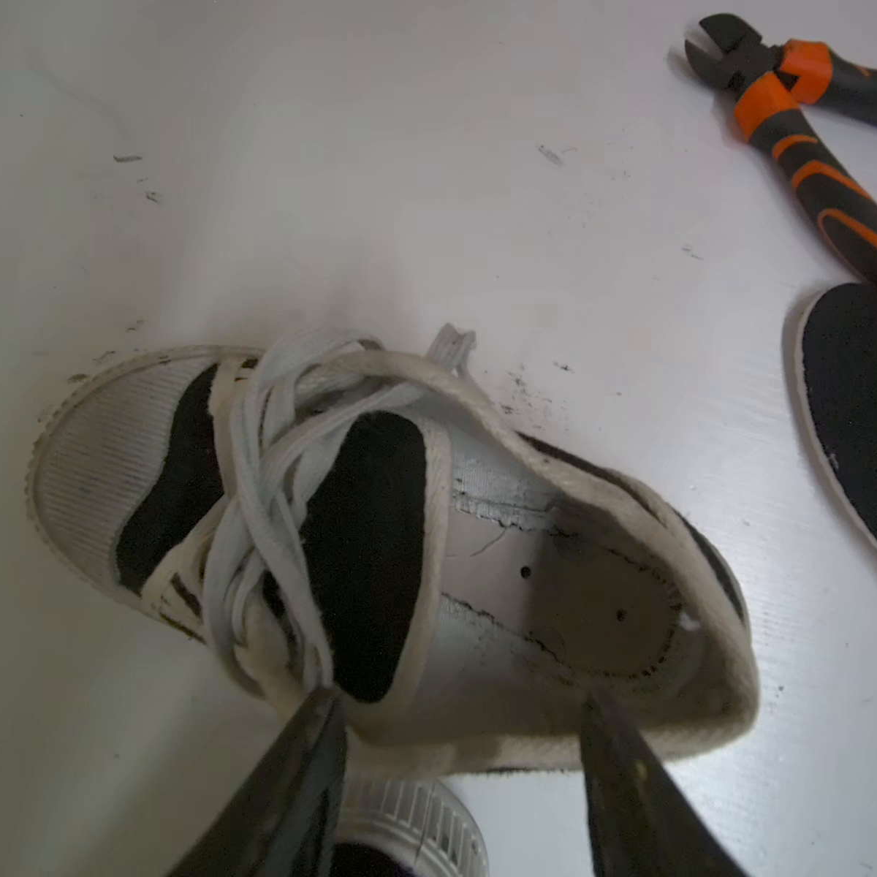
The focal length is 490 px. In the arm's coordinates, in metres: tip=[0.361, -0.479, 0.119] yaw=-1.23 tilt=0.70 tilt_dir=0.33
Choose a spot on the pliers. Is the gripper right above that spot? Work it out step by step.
Pliers: at (784, 88)
Going straight down, the gripper lands at: (460, 639)
Error right in the image ≈ 0.142 m
Error up in the image ≈ 0.215 m
Image right, in the arm's axes = (cos(yaw), sin(yaw)) = (cos(-1.23), sin(-1.23)) = (0.334, -0.942)
Image up, in the arm's axes = (-sin(yaw), cos(yaw)) = (0.942, 0.334)
Move = error right × image right + error up × image up = 0.142 × (0.334, -0.942) + 0.215 × (0.942, 0.334) = (0.250, -0.062) m
Target = tip + move = (0.361, -0.479) + (0.250, -0.062) = (0.611, -0.541) m
Distance to move = √(0.250² + (-0.062)²) = 0.258 m
Lined up (within 0.02 m)? 0.258 ≥ 0.02, so no
